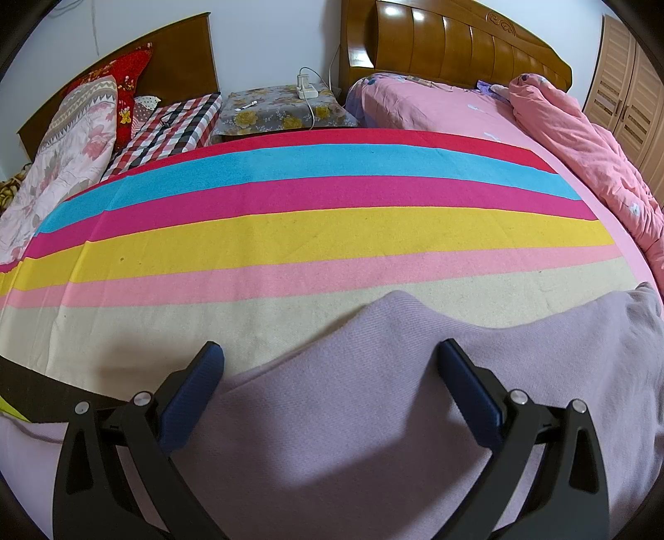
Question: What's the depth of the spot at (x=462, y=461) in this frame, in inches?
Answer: 3.1

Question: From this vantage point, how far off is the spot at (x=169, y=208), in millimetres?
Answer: 180

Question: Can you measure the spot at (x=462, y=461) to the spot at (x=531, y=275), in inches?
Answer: 5.6

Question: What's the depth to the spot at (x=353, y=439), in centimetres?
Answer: 8.7

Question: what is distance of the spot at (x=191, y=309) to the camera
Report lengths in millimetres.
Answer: 130

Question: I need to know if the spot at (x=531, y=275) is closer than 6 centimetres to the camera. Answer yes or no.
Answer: No.

